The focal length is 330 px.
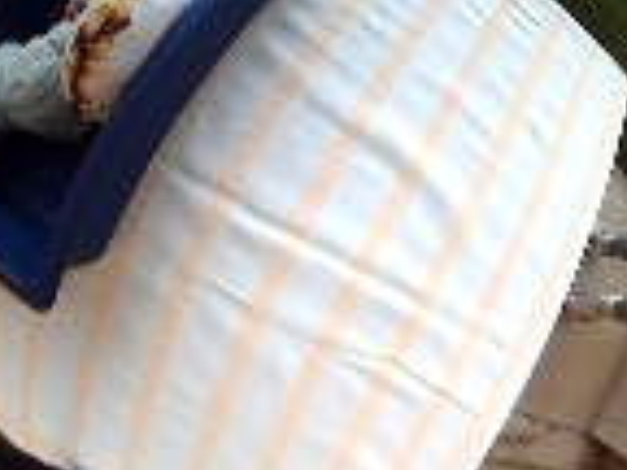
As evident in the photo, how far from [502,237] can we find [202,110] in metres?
0.295

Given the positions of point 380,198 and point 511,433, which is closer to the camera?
point 380,198

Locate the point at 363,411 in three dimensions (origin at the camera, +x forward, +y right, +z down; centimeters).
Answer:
(27.4, 4.1, 16.3)

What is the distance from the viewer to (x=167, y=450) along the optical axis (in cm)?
26.7

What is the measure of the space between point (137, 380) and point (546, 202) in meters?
0.434

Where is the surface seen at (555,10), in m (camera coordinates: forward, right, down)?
(0.284, 0.276, -0.290)

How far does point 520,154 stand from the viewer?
0.920 ft

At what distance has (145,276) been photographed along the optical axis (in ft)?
0.871

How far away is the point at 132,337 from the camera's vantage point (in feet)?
0.869

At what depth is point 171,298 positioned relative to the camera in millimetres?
267

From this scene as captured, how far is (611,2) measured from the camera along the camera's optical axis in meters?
1.040

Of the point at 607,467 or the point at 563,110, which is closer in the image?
the point at 563,110

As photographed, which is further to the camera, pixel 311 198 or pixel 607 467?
pixel 607 467

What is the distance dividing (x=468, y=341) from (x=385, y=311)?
9.2 centimetres

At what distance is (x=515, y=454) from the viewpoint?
3.359ft

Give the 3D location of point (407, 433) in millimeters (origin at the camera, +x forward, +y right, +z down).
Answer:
(276, 85, 194)

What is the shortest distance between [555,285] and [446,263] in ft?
0.456

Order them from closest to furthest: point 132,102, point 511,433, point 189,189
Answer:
point 132,102 → point 189,189 → point 511,433

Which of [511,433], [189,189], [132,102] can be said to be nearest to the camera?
[132,102]

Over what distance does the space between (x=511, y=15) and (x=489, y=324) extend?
343 millimetres

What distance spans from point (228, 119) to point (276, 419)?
10.30 inches

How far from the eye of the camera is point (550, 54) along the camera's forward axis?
11.13 inches

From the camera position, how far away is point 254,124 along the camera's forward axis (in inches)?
10.61
